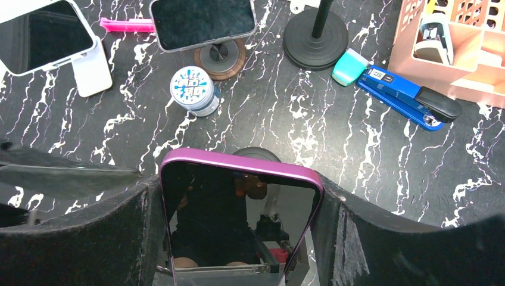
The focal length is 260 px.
Comparing the blue stapler and the purple-edged phone, the smaller distance from the camera belongs to the purple-edged phone.
The small tin appears at a camera distance of 15.4 in.
The direct distance between the small tin at (192, 89) and the purple-edged phone at (241, 221) works out to 12.1 in.
The breadth of the small tin is about 3.4 in.
